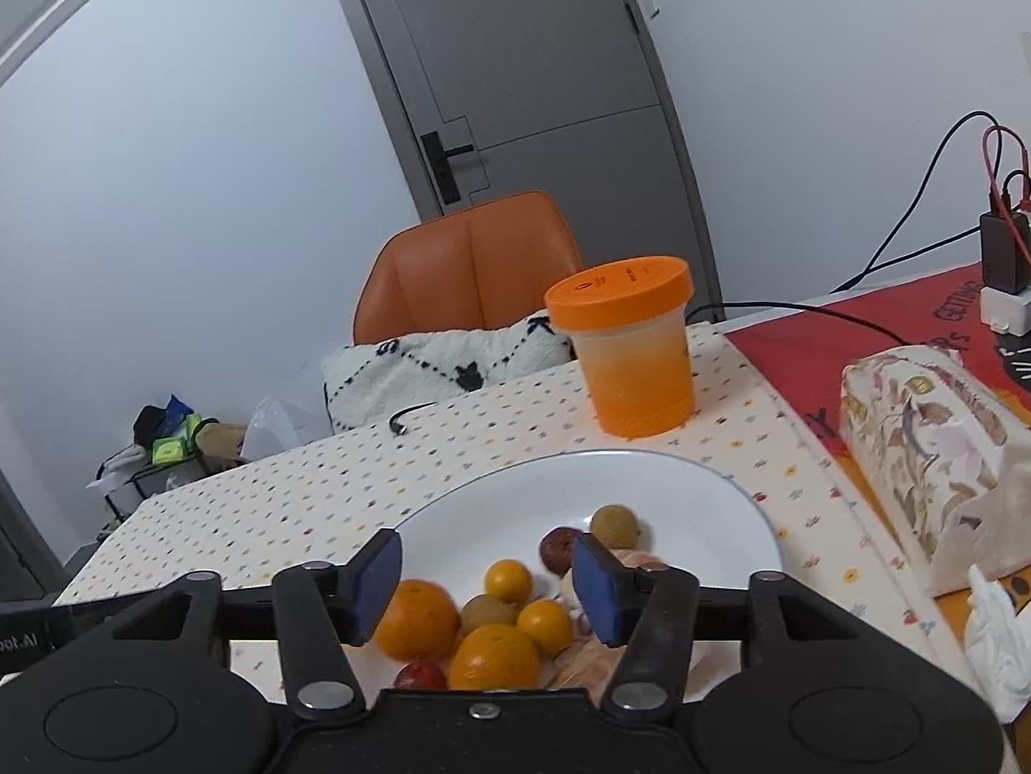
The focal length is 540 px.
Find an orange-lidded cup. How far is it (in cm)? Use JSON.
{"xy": [621, 310], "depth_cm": 32.1}
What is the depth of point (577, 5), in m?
1.31
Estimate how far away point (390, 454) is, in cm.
48.1
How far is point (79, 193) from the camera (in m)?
1.51
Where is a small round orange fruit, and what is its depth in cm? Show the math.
Position in the image: (506, 579)
Edges: (487, 571), (530, 590)
Apparent size = √((530 − 487)² + (590 − 571)²) = 47 px
Actual size ≈ 2.3 cm
Distance from the camera = focal length × actual size ÷ apparent size = 540 × 2.3 ÷ 47 = 26.4 cm
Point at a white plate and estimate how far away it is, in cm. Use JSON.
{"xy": [705, 527], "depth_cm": 23.1}
